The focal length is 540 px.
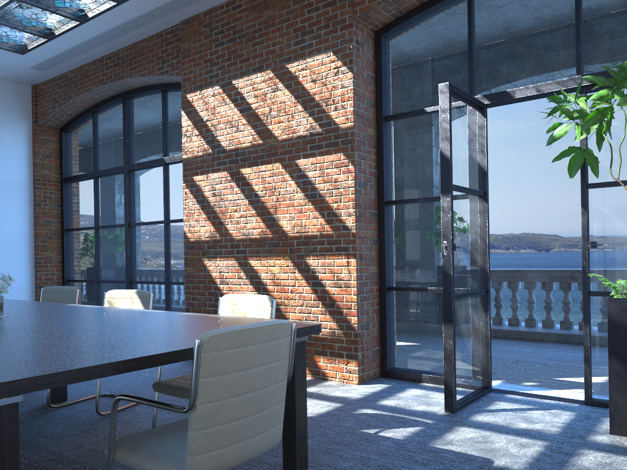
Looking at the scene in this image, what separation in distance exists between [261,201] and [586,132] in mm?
3092

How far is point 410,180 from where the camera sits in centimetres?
514

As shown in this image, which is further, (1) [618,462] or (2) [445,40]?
(2) [445,40]

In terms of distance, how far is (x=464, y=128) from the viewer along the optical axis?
4337 mm

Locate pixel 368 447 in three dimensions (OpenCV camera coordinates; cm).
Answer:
(34, 118, 334)

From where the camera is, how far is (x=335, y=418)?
3945 mm

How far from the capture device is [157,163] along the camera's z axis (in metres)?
7.40

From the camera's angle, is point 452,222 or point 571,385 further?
point 571,385

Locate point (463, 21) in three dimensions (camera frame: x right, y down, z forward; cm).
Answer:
(133, -208, 481)

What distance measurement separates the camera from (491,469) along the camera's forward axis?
2.98 m

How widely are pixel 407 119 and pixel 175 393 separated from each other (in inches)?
131

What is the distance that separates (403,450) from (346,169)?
2634 mm

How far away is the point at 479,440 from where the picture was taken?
344 cm

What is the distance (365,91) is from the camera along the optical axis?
512 centimetres

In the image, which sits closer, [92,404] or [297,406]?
[297,406]

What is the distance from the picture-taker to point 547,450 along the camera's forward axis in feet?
10.6

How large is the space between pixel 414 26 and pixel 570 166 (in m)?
2.08

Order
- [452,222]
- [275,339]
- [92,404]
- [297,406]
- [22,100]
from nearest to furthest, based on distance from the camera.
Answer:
[275,339] < [297,406] < [452,222] < [92,404] < [22,100]

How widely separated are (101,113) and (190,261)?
11.5ft

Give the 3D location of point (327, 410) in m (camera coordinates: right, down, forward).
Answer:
(0.11, 1.18, 4.15)

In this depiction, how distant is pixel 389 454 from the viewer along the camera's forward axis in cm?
322

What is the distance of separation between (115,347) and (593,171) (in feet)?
11.5

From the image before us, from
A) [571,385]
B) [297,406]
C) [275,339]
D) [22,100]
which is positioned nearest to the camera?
[275,339]
